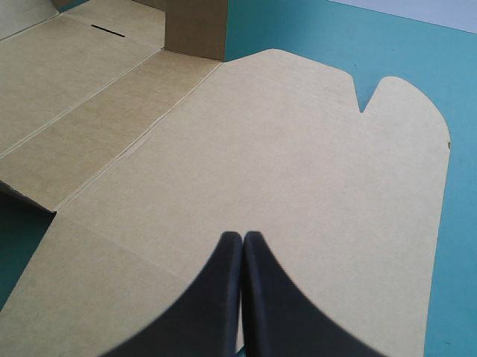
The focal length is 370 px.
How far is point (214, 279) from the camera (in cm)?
8.8
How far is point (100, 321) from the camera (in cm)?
24.4
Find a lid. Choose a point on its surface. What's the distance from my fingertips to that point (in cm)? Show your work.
Where the fingertips would meet: pixel (241, 257), depth: about 12.2 cm
Lid: pixel (261, 164), depth: about 36.2 cm
Forward = object depth - fingertip depth = 36.2 - 12.2 = 24.0 cm
Right of the fingertips: about 2.2 cm
Down from the fingertips: about -2.9 cm
Total distance = sqrt(forward^2 + right^2 + down^2) = sqrt(24.0^2 + 2.2^2 + (-2.9)^2) = 24.3 cm
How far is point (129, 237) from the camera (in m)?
0.290
